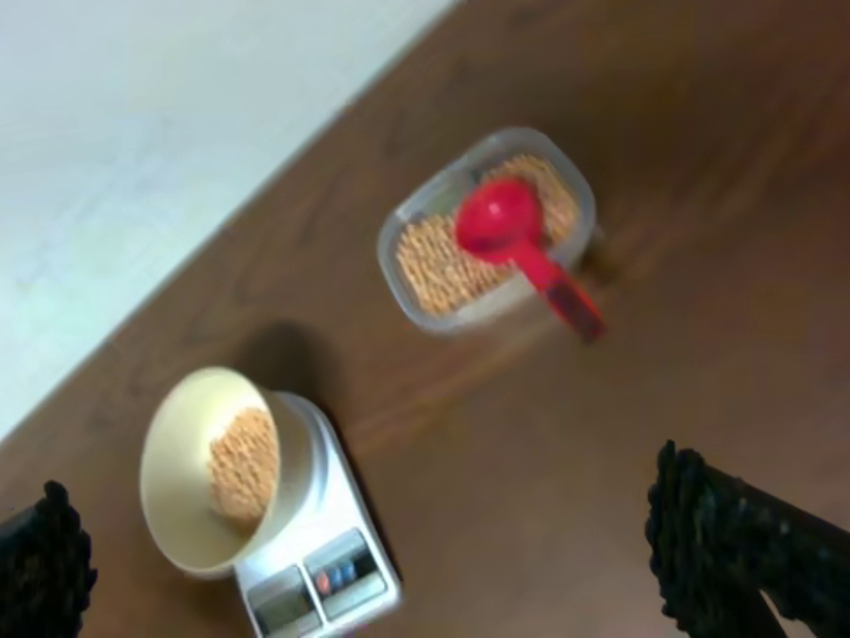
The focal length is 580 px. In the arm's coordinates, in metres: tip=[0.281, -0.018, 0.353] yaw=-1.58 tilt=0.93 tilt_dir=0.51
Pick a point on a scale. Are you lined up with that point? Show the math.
Scale: pixel (321, 585)
Going straight down, the gripper lands at: (656, 522)
Error right in the picture ≈ -0.266 m
Error up in the picture ≈ -0.052 m
Picture right, in the arm's axes = (cos(yaw), sin(yaw)) = (cos(-1.58), sin(-1.58)) = (-0.009, -1.000)
Picture up, in the arm's axes = (-sin(yaw), cos(yaw)) = (1.000, -0.009)
Move = error right × picture right + error up × picture up = -0.266 × (-0.009, -1.000) + (-0.052) × (1.000, -0.009) = (-0.050, 0.266) m
New position = tip + move = (0.281, -0.018) + (-0.050, 0.266) = (0.231, 0.248) m
Length of the move = √((-0.050)² + 0.266²) = 0.271 m
Lined up (within 0.02 m)? 0.271 ≥ 0.02, so no
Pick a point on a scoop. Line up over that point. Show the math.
Scoop: pixel (502, 210)
Going straight down, the gripper lands at: (656, 522)
Error right in the picture ≈ -0.063 m
Error up in the picture ≈ 0.221 m
Picture right, in the arm's axes = (cos(yaw), sin(yaw)) = (cos(-1.58), sin(-1.58)) = (-0.009, -1.000)
Picture up, in the arm's axes = (-sin(yaw), cos(yaw)) = (1.000, -0.009)
Move = error right × picture right + error up × picture up = -0.063 × (-0.009, -1.000) + 0.221 × (1.000, -0.009) = (0.222, 0.061) m
New position = tip + move = (0.281, -0.018) + (0.222, 0.061) = (0.503, 0.043) m
Length of the move = √(0.222² + 0.061²) = 0.230 m
Lined up already (within 0.02 m)? 0.230 ≥ 0.02, so no
